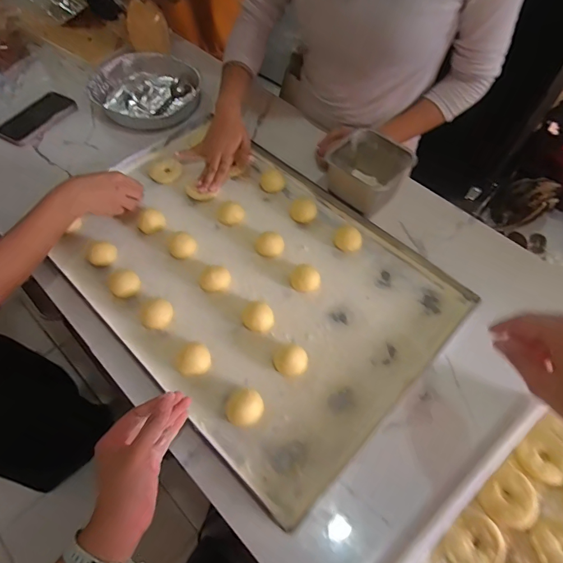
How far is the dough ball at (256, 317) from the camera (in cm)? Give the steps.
Edge pixels: (241, 317), (274, 317)
Real span ≈ 4.7 cm
Apparent span = 274 − 241 = 33 px
Focal length ≈ 390 px
Depth = focal length × real span / apparent span = 390 × 4.7 / 33 = 55.5 cm
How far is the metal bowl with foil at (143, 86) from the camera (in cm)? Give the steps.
Edge pixels: (88, 91), (200, 91)
Real span ≈ 23.3 cm
Apparent span = 200 − 88 = 112 px
Depth = focal length × real span / apparent span = 390 × 23.3 / 112 = 81.1 cm
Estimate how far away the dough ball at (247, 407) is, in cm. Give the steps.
Edge pixels: (225, 407), (264, 407)
Real span ≈ 4.9 cm
Apparent span = 264 − 225 = 39 px
Depth = focal length × real span / apparent span = 390 × 4.9 / 39 = 49.0 cm
